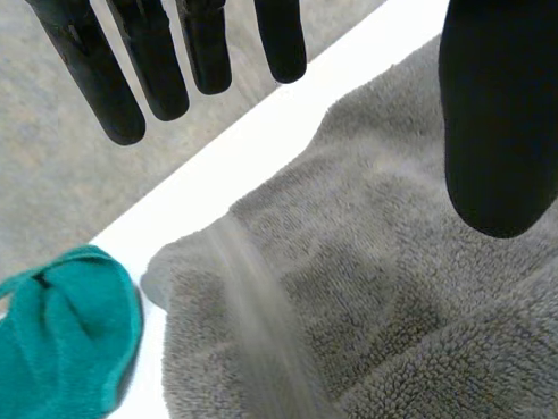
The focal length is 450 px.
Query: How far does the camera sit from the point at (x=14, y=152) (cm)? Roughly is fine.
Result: 60 cm
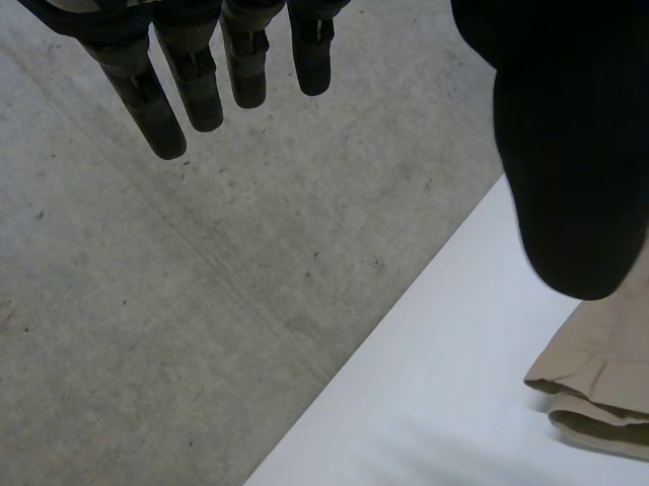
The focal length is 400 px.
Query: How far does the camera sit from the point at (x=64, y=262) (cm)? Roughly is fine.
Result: 57 cm
